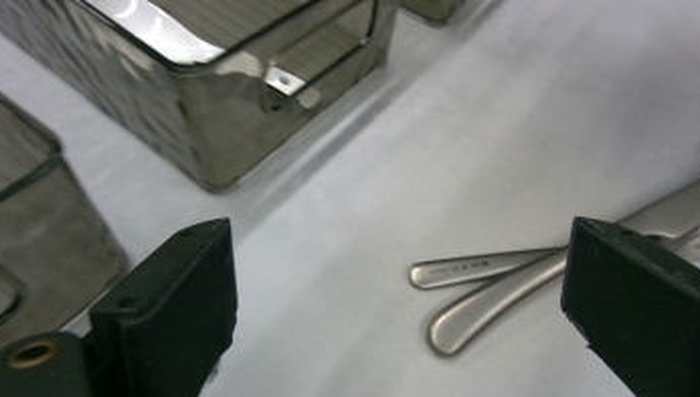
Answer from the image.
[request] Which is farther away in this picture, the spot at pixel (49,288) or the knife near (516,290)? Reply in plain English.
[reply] That's the knife near (516,290).
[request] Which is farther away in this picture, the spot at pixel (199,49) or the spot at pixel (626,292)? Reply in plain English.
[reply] That's the spot at pixel (199,49).
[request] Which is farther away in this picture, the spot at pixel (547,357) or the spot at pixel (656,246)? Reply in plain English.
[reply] That's the spot at pixel (547,357).
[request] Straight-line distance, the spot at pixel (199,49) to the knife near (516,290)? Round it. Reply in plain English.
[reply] Approximately 21 cm.
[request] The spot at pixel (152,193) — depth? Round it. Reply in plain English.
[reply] About 21 cm from the camera.
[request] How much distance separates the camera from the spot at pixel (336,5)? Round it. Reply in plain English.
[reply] Somewhere near 20 cm.
